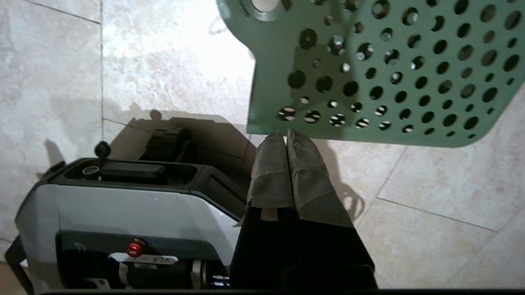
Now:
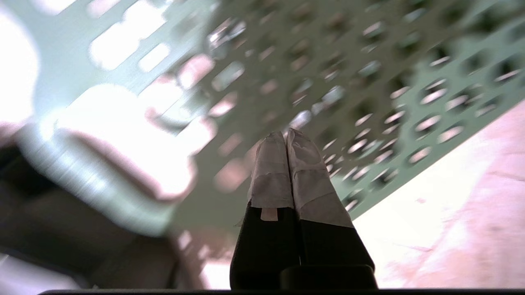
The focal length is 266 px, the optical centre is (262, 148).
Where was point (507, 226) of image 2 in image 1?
out of view
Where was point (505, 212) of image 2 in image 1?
out of view
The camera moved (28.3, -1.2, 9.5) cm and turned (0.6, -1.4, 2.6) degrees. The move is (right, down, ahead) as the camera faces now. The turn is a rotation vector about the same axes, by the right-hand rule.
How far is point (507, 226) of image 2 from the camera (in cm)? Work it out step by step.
In image 1: out of view, so can't triangulate
Estimated depth ≈ 51.2 cm
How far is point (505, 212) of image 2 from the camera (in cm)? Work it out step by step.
In image 1: out of view, so can't triangulate
Estimated depth ≈ 50.1 cm
